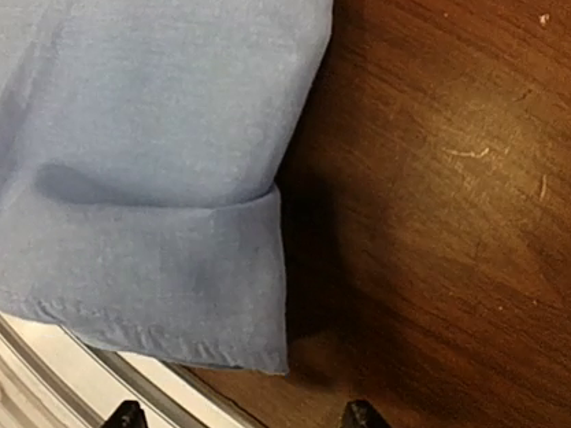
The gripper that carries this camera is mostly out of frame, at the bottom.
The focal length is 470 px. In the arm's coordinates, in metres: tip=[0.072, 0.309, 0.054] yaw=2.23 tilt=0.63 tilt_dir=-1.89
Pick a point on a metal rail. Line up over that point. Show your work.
Metal rail: pixel (66, 387)
Going straight down, the gripper lands at: (299, 368)
Error right in the image ≈ -0.092 m
Error up in the image ≈ -0.019 m
Image right, in the arm's axes = (cos(yaw), sin(yaw)) = (cos(2.23), sin(2.23)) = (-0.612, 0.790)
Image up, in the arm's axes = (-sin(yaw), cos(yaw)) = (-0.790, -0.612)
Move = error right × image right + error up × image up = -0.092 × (-0.612, 0.790) + (-0.019) × (-0.790, -0.612) = (0.071, -0.061) m
Goal = tip + move = (0.072, 0.309) + (0.071, -0.061) = (0.143, 0.248) m
Distance to move = √(0.071² + (-0.061)²) = 0.094 m
Lined up before the move (within 0.02 m)? 0.094 ≥ 0.02, so no
